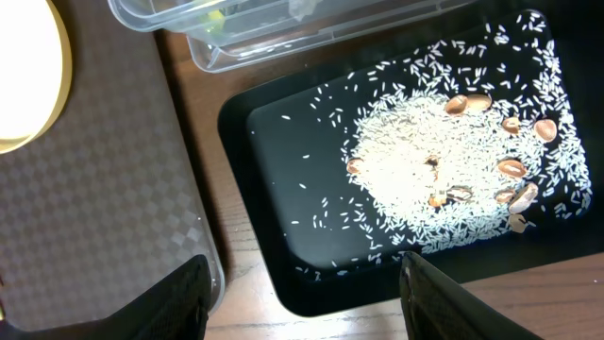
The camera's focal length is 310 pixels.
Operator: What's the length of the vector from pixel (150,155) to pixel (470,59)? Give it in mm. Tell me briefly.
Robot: approx 290mm
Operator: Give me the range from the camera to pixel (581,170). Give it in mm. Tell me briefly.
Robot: It's about 235mm away.
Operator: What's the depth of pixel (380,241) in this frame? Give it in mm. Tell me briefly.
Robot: It's about 267mm away.
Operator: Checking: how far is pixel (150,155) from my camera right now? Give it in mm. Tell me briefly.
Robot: The camera is 291mm from pixel (150,155).
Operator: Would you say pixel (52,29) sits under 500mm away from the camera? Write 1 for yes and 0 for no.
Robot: 1
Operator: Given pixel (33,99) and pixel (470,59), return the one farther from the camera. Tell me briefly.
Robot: That would be pixel (33,99).
